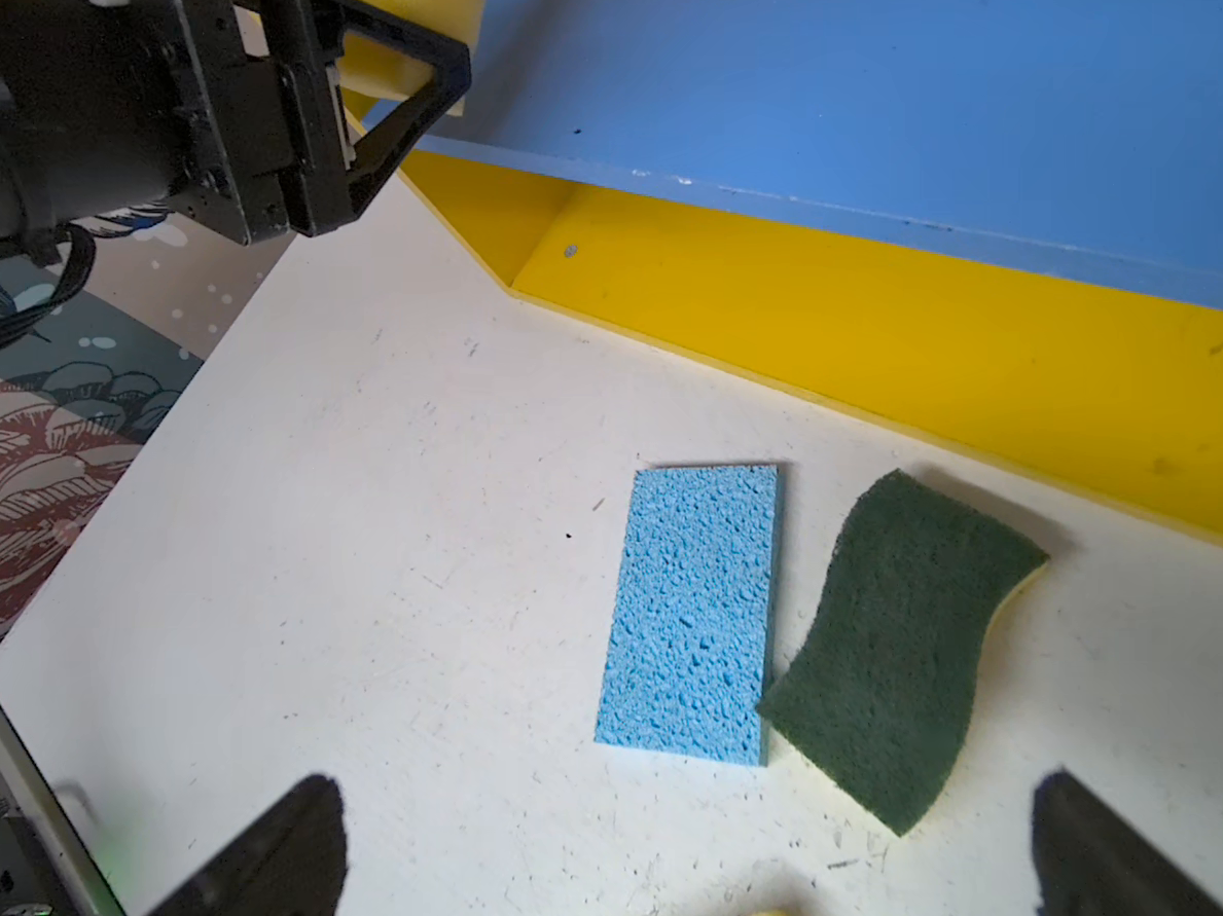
**Longest visible extent of the dark-green scouring sponge at pixel column 872, row 694? [cm]**
10.9 cm

**Distance from the blue sponge at pixel column 694, row 587 to the dark-green scouring sponge at pixel column 872, row 694? [cm]**
8.9 cm

